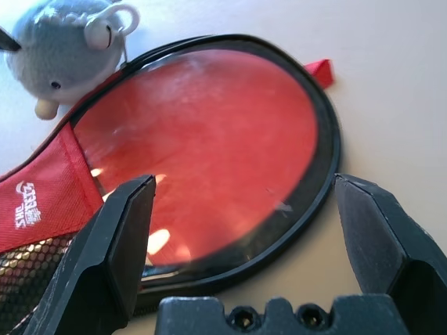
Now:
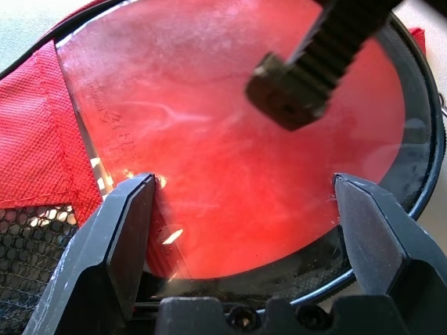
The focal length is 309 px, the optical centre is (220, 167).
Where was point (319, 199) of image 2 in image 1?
[262, 197]
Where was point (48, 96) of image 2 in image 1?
[70, 161]
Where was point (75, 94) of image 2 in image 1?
[88, 157]
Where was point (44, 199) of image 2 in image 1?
[75, 227]
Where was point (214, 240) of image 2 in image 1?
[192, 237]
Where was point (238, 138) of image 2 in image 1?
[202, 166]
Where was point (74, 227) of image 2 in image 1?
hidden
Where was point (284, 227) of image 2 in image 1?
[239, 220]
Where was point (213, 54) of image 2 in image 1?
[179, 111]
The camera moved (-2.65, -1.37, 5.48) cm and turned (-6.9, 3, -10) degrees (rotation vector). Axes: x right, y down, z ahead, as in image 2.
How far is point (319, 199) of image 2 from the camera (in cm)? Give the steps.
Same point in image 1: (262, 197)
Lens distortion: small
Corrected for the turn = (262, 197) rotated by (6.9, -3, 10) degrees = (243, 165)
Shift in x = 243 − 319 = -76 px
Pixels from centre = 243 − 220 = 23 px
Depth = (focal length × move right − pixels from centre × move ahead) / shift = (309 × (-2.65) − 23 × 5.48) / (-76) = (-818.85 − 126.04) / (-76) = -944.89 / (-76) = 12.4 cm
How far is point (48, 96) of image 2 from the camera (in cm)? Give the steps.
Same point in image 1: (70, 161)
Lens distortion: small
Corrected for the turn = (70, 161) rotated by (6.9, -3, 10) degrees = (54, 94)
Shift in x = 54 − 48 = 6 px, too small to triangulate
Depth by eye ≈ 13.3 cm
